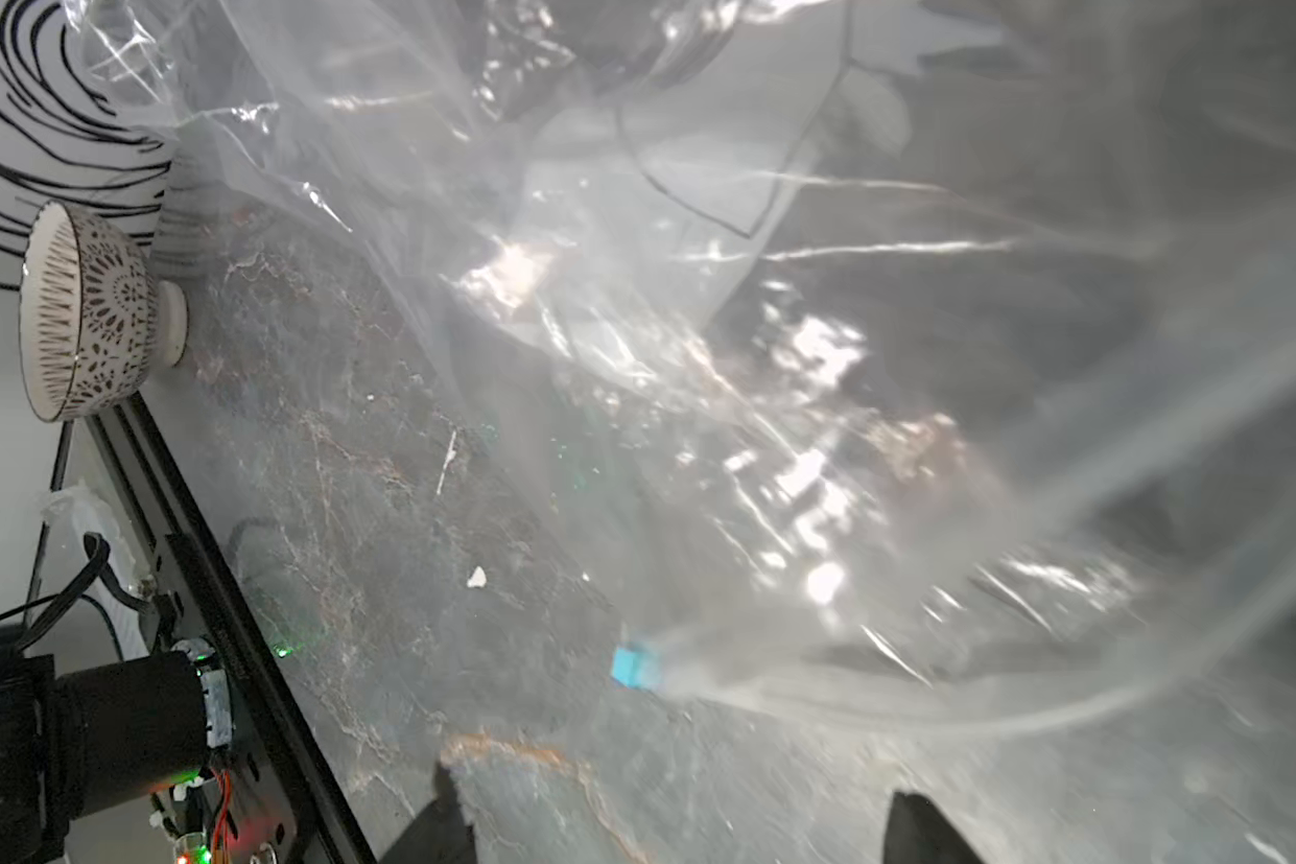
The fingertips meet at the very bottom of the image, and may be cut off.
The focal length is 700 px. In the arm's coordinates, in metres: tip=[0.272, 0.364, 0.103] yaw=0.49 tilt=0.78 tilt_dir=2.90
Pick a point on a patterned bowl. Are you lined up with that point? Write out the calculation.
Patterned bowl: pixel (97, 312)
Where the gripper would land if lowered vertically: (909, 664)
Gap right in the picture: about -0.401 m
Gap up in the picture: about 0.112 m
Picture right, in the arm's axes = (cos(yaw), sin(yaw)) = (cos(0.49), sin(0.49)) = (0.882, 0.471)
Picture up, in the arm's axes = (-sin(yaw), cos(yaw)) = (-0.471, 0.882)
Move = gap right * picture right + gap up * picture up = -0.401 * (0.882, 0.471) + 0.112 * (-0.471, 0.882) = (-0.406, -0.090) m
New position = tip + move = (0.272, 0.364) + (-0.406, -0.090) = (-0.134, 0.274) m
Length of the move = sqrt((-0.406)^2 + (-0.090)^2) = 0.416 m
Lined up (within 0.02 m)? 0.416 >= 0.02, so no
